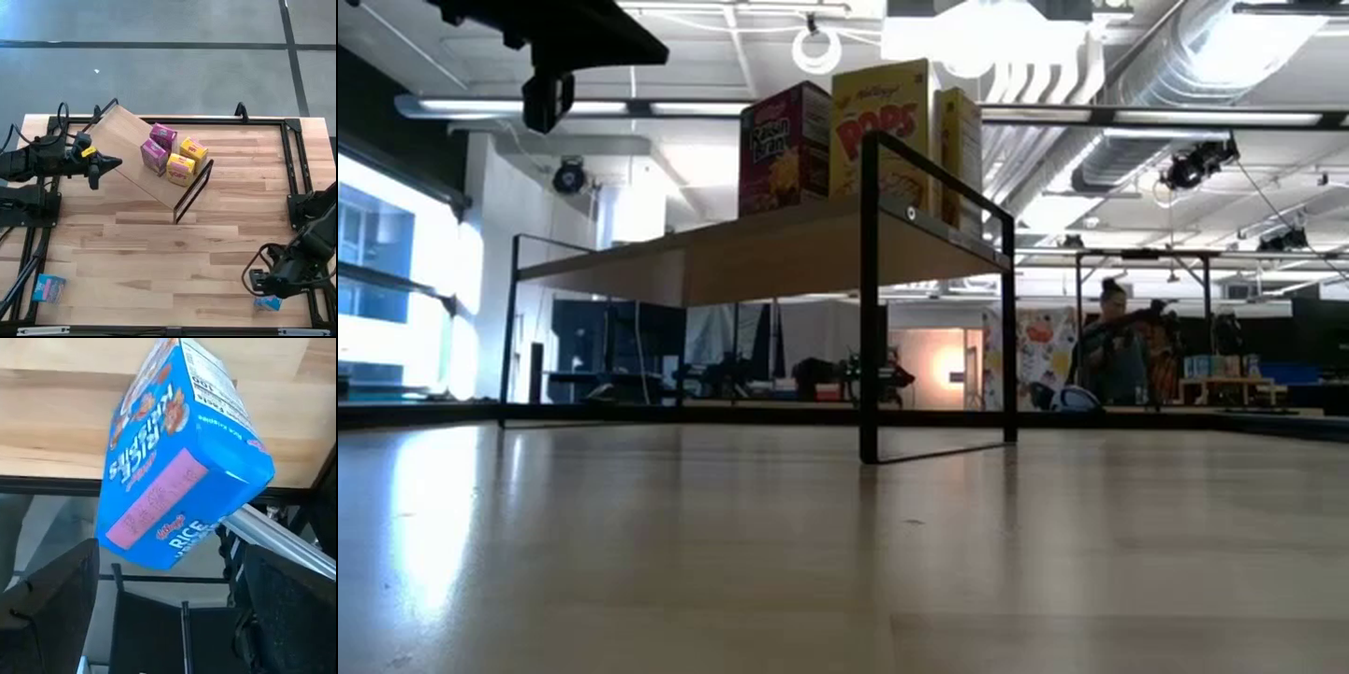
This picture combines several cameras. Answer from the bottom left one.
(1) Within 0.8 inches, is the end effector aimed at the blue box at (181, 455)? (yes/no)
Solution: no
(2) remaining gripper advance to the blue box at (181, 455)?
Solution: 1 centimetre
